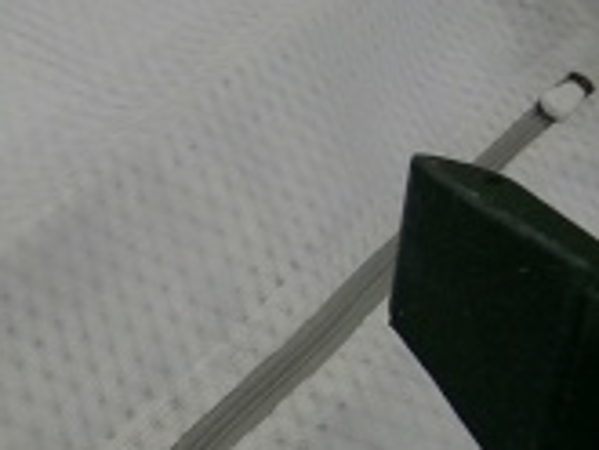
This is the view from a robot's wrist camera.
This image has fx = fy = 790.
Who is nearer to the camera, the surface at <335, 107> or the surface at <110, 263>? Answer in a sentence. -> The surface at <110, 263> is closest.
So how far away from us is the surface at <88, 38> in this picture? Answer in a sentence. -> It's roughly 22.9 centimeters from the lens.
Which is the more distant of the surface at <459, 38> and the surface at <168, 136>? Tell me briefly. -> The surface at <459, 38>.
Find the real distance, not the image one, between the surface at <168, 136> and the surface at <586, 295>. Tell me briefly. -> About 15.3 centimeters.
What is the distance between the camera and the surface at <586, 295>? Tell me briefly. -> 8.5 centimeters or so.
